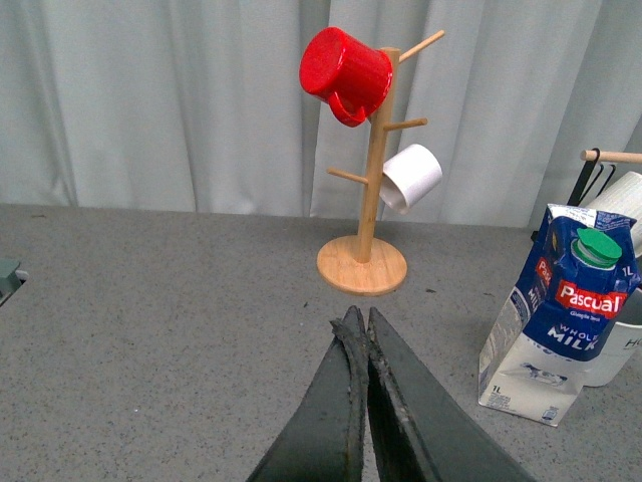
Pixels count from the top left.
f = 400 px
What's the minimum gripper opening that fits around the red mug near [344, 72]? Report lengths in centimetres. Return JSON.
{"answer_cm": 6.6}
